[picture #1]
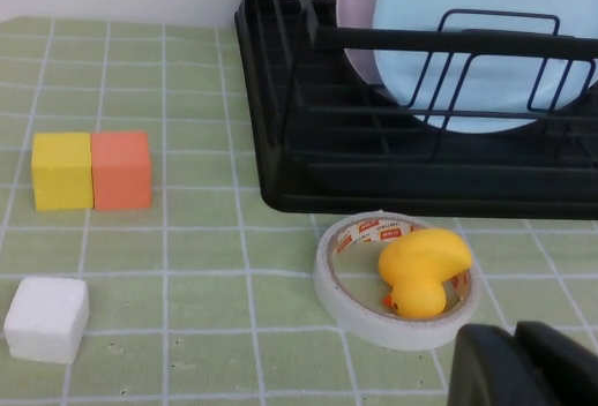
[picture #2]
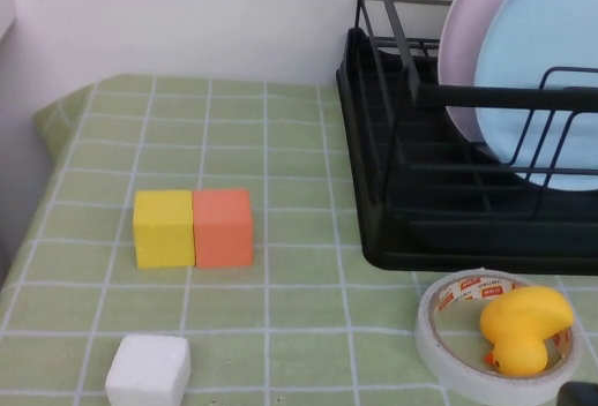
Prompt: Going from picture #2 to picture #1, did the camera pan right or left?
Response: Right.

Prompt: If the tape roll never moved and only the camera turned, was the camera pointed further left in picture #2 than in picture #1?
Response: Yes.

